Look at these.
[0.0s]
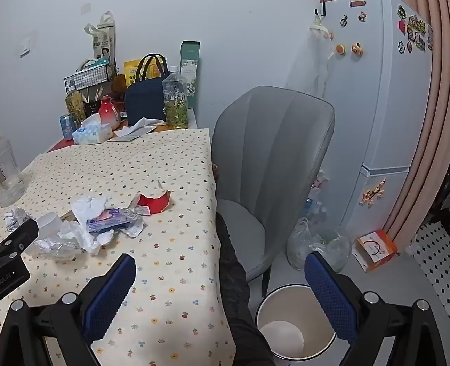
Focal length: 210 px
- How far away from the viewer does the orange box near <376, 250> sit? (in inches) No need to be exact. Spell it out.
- Forty inches
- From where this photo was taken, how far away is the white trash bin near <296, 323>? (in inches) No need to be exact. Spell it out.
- Twenty-five inches
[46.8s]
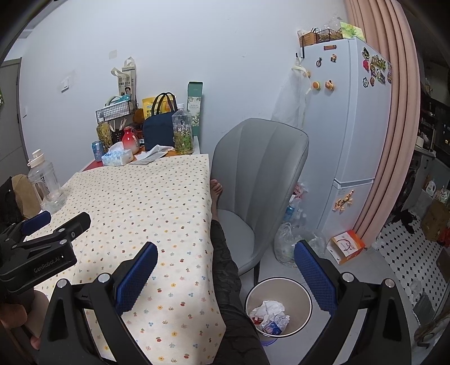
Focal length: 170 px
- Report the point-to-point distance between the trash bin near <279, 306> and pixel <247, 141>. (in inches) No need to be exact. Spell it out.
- Thirty inches
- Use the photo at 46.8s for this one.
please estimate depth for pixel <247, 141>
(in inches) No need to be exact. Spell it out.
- Thirty inches
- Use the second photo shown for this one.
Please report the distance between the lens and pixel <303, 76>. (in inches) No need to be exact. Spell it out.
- Thirty-five inches
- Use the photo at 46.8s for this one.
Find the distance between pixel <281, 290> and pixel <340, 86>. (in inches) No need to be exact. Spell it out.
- Forty-two inches
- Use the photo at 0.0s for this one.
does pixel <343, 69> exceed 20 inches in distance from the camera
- Yes
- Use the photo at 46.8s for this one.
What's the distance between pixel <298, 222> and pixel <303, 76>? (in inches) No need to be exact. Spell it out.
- Forty-two inches
